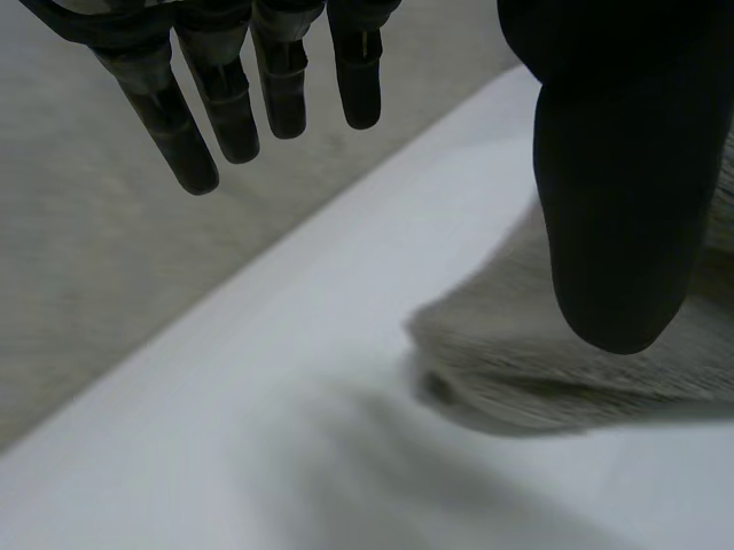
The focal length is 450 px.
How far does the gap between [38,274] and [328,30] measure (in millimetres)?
515

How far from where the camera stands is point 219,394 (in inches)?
14.18

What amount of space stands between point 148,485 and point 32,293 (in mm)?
324

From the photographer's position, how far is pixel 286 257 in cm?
57.9

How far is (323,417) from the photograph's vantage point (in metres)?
0.273

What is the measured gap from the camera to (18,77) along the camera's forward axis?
47.6 cm

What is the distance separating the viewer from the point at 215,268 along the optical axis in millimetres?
614

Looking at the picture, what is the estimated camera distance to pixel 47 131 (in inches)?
19.44

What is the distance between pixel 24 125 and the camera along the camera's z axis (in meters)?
0.482

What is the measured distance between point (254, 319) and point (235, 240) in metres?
0.206

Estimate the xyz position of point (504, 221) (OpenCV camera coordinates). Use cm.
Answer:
(10.8, -4.6, 35.9)

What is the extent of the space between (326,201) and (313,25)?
0.259m

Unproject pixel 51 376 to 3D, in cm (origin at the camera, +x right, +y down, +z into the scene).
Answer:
(-36.6, 11.3, 51.4)

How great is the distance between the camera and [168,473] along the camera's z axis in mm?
302

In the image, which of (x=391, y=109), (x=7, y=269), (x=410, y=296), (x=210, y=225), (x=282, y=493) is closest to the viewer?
(x=282, y=493)

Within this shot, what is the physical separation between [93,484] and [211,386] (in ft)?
0.355

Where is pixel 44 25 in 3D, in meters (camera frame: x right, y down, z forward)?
(-0.352, -0.275, 0.485)

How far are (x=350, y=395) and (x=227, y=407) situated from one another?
0.114 metres

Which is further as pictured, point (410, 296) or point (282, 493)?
point (410, 296)

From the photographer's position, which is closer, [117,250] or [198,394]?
[198,394]

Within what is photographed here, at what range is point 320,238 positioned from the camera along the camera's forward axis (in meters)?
0.570

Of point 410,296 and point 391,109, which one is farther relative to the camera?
point 391,109

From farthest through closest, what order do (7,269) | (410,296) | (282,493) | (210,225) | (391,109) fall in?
(391,109), (210,225), (7,269), (410,296), (282,493)
